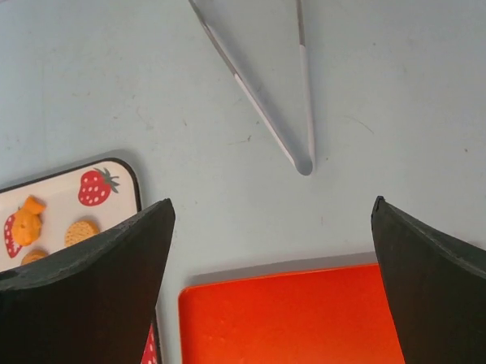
Moving the golden cookie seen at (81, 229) away from the photo's centre by pulling: which side is the puller on, right or left?
left
Which half of the photo could you skip when looking for the fish-shaped orange biscuit, right or left?
right
With the gripper at the image centre, which of its sides is more likely to bump the golden cookie, left or right?
left
